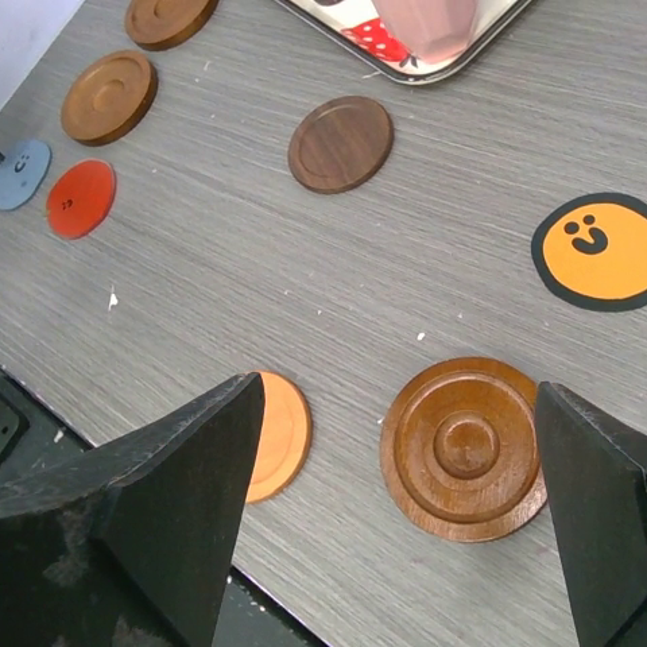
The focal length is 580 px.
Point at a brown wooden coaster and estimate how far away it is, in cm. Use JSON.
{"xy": [463, 475], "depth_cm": 34.3}
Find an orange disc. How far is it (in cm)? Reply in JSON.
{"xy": [81, 196], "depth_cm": 54.4}
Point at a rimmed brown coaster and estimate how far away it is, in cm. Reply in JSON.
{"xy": [109, 97], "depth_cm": 57.7}
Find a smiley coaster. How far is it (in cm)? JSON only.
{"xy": [605, 241], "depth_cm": 36.9}
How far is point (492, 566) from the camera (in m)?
0.328
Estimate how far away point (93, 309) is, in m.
0.494
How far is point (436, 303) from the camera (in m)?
0.394
